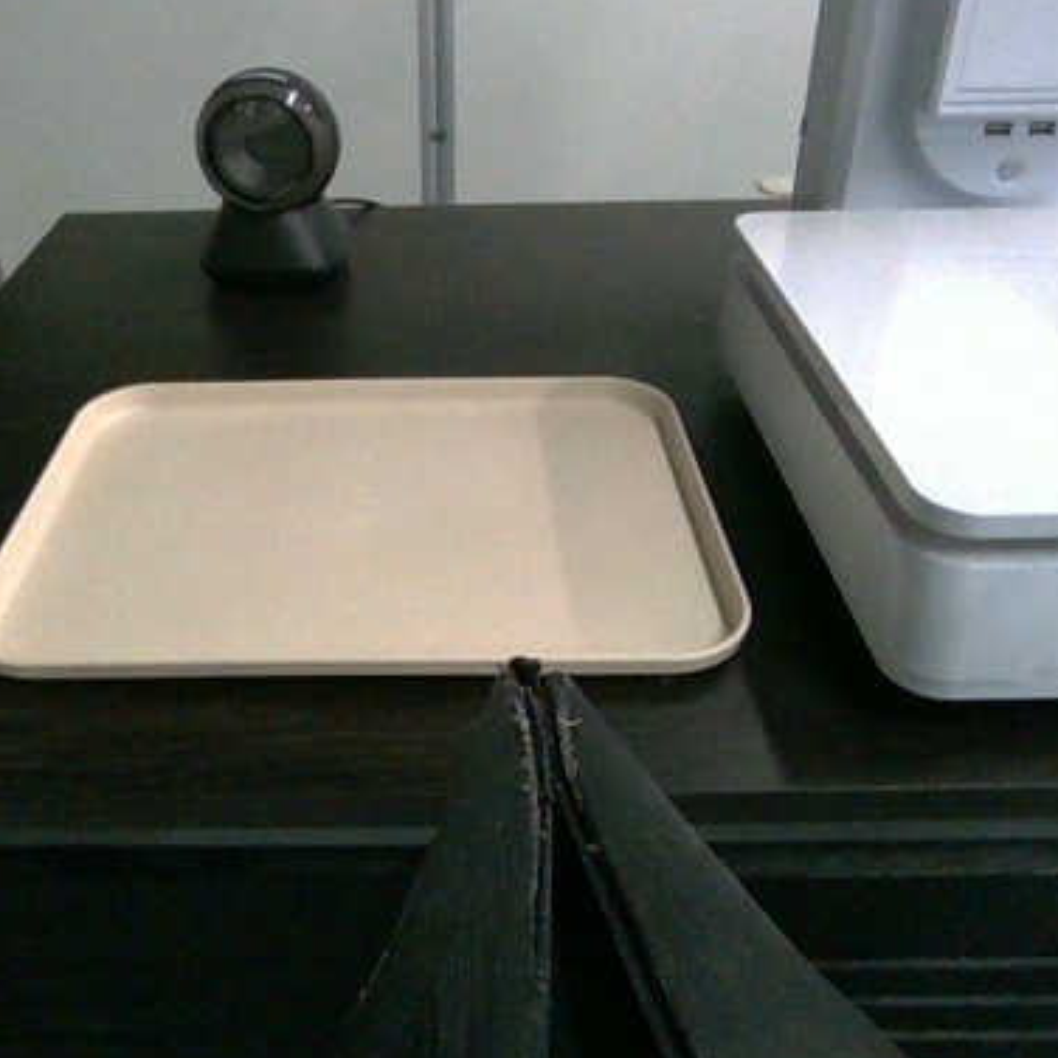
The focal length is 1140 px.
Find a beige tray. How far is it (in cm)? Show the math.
Location: (319, 527)
Opposite edges: (11, 531), (717, 523)
Size in pixels = √((717 − 11)² + (531 − 523)²) = 706 px
Real size ≈ 30.1 cm
Distance = focal length × real size / size in pixels = 1140 × 30.1 / 706 = 48.6 cm
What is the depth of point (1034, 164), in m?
0.64
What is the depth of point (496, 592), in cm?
45.7
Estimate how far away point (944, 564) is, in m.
0.35
